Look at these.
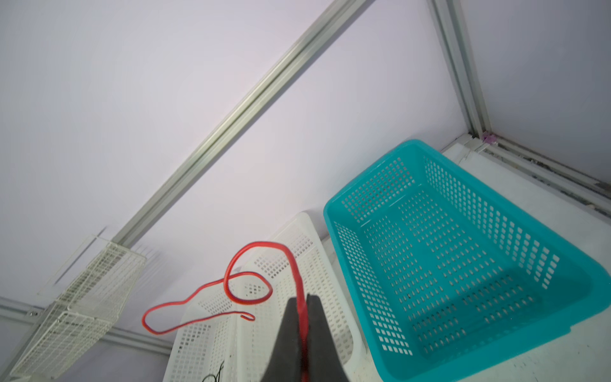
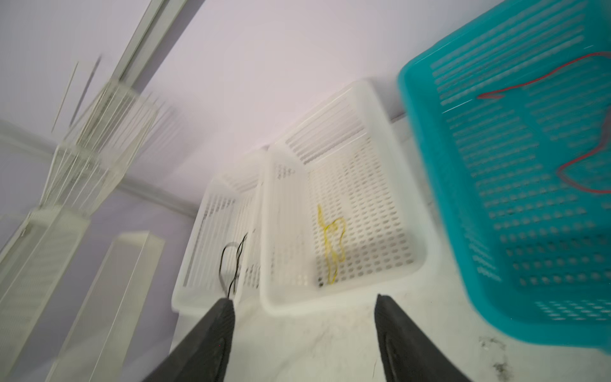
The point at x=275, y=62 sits 15.0 inches from the camera.
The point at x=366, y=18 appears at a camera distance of 12.8 inches.
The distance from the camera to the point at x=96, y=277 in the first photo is 21.4 inches.
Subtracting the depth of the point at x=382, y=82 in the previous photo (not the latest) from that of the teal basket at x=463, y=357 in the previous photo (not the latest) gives -7.8 inches.
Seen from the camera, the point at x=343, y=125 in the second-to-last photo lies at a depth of 18.6 inches.
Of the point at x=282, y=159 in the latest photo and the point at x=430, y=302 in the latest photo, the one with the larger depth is the point at x=282, y=159 in the latest photo.
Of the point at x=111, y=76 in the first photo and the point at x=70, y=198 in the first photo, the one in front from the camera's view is the point at x=111, y=76 in the first photo.
